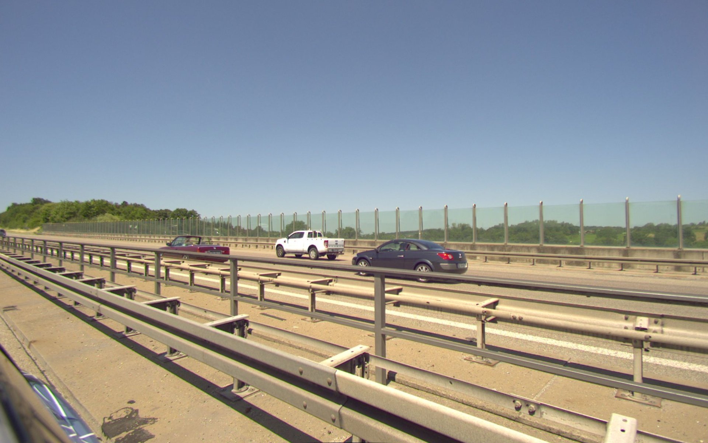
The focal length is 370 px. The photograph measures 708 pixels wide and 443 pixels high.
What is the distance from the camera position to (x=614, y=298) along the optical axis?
9035 mm

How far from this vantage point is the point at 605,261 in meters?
18.1

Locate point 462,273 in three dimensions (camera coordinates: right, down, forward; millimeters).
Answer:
(3439, 1559, 11088)

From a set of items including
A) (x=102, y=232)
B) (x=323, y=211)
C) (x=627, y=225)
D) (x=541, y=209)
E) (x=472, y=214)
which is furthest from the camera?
(x=102, y=232)

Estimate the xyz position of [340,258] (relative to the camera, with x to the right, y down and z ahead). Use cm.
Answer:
(-43, 209, 2086)

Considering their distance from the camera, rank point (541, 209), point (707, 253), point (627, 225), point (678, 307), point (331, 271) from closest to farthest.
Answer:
point (678, 307) < point (331, 271) < point (707, 253) < point (627, 225) < point (541, 209)

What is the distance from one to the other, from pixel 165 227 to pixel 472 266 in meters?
54.8

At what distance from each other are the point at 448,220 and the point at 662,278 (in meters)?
11.7

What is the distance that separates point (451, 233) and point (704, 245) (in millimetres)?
12298

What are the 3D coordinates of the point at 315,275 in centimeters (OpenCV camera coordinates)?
(-121, 196, 1356)

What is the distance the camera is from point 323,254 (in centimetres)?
2173

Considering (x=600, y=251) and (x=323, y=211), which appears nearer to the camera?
(x=600, y=251)

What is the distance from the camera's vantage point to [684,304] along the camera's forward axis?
845 cm

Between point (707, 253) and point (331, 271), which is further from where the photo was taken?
point (707, 253)

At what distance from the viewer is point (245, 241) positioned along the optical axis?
40891mm

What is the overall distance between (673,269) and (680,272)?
2.65 feet

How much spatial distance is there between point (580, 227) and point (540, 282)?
960 centimetres

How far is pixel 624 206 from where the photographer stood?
61.3ft

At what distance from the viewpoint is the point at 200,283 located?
10343mm

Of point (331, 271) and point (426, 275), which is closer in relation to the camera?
point (426, 275)

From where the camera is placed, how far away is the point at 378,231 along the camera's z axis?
2939cm

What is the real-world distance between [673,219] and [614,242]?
257 centimetres

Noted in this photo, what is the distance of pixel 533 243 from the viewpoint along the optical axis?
70.5 ft
